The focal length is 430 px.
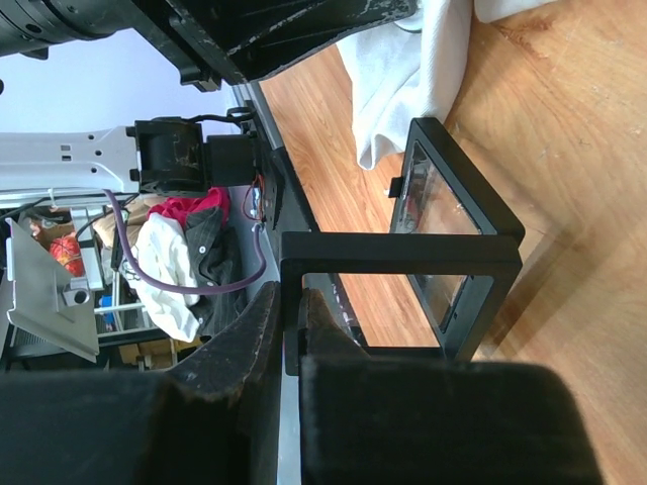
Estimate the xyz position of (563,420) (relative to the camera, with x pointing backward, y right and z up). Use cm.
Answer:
(-3.3, 1.8, -1.4)

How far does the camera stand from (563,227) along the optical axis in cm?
13.3

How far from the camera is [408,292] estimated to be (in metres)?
0.228

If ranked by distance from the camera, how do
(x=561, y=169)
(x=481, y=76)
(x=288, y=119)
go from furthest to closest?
(x=288, y=119) → (x=481, y=76) → (x=561, y=169)

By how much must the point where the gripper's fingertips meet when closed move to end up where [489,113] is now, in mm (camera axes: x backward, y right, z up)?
(-9, 71, 64)

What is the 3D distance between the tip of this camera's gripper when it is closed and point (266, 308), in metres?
0.036

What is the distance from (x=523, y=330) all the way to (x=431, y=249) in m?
0.058

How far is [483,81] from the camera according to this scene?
16.0 centimetres

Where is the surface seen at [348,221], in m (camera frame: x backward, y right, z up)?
(-0.300, 0.017, 0.014)

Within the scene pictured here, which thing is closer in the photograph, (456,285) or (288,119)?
(456,285)

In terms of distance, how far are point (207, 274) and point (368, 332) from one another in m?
0.506

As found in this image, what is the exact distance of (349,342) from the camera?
93 mm

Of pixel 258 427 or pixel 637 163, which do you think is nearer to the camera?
pixel 258 427

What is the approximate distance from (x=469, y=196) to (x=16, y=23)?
198 millimetres

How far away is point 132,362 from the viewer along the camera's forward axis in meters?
4.609

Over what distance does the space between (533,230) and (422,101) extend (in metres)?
0.065

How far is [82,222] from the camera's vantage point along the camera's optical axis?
84.7 cm

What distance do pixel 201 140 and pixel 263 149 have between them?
0.241 feet

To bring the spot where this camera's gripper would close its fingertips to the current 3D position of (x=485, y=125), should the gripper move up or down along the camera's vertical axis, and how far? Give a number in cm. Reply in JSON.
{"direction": "up", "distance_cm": 6.0}

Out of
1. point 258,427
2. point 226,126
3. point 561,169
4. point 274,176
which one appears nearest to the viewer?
point 258,427

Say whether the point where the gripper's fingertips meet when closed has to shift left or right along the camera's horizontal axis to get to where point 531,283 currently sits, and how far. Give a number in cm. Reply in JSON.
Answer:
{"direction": "right", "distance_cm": 8.1}

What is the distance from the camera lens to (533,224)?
14.4 centimetres

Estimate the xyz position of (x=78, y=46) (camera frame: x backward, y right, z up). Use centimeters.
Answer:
(-66.1, -38.4, 30.7)

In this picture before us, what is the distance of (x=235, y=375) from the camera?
2.82 inches

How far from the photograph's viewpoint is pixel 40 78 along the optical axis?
673 millimetres

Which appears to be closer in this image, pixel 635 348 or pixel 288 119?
pixel 635 348
